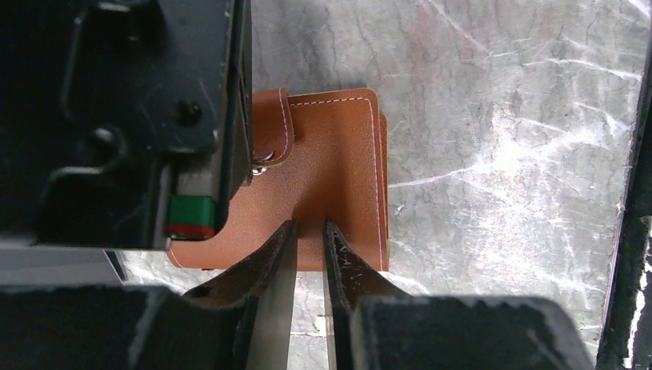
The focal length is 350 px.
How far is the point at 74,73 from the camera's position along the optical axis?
37 mm

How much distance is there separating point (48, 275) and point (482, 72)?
24.4 centimetres

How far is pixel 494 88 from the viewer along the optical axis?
0.14m

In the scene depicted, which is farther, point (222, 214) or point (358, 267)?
point (358, 267)

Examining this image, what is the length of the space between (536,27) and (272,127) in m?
0.11

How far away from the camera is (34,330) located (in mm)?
31

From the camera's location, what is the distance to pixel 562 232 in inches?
5.81

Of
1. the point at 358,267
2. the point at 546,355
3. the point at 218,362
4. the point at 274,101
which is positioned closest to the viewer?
the point at 546,355

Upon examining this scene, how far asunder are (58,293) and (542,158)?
15.8 cm

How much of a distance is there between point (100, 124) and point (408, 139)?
12.4 cm

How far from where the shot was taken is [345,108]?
0.437ft

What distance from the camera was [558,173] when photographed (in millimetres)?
141

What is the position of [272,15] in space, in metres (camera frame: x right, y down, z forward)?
(-0.022, -0.069, 0.141)

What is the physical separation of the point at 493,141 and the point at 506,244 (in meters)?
0.05

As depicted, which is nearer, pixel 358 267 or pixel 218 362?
pixel 218 362

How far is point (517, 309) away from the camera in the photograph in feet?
0.11

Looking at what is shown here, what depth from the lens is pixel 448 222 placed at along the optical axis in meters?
0.15

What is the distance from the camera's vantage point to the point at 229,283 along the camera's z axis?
0.261 ft

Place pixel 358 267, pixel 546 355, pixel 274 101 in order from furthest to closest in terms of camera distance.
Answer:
1. pixel 274 101
2. pixel 358 267
3. pixel 546 355

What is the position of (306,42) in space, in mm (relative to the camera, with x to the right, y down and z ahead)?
(-8, -58, 142)

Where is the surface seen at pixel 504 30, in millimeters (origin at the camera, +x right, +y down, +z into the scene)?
(67, -58, 129)

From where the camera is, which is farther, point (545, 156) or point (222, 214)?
point (545, 156)

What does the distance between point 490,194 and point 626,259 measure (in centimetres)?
6.5
